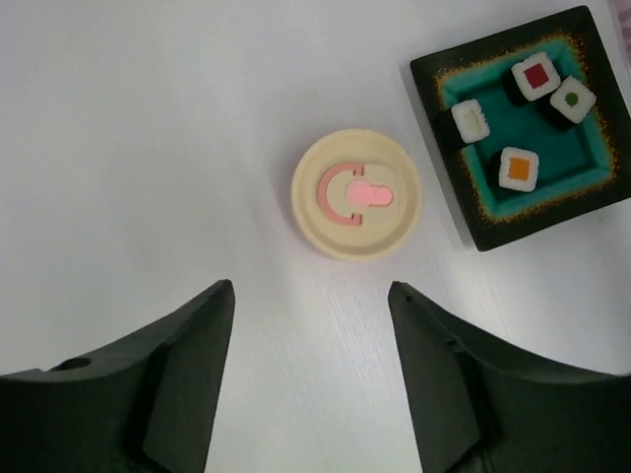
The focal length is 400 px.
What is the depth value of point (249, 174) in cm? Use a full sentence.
As far as I can tell, point (249, 174) is 39.5 centimeters from the camera.
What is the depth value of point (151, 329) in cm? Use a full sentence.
As far as I can tell, point (151, 329) is 9.7 centimeters from the camera.
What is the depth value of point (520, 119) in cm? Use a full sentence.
As far as I can tell, point (520, 119) is 41.5 centimeters from the camera.
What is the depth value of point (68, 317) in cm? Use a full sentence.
As far as I can tell, point (68, 317) is 37.1 centimeters from the camera.
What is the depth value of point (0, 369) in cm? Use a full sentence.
As far as I can tell, point (0, 369) is 36.5 centimeters from the camera.
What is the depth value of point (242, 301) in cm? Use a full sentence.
As far as I can tell, point (242, 301) is 38.8 centimeters from the camera.
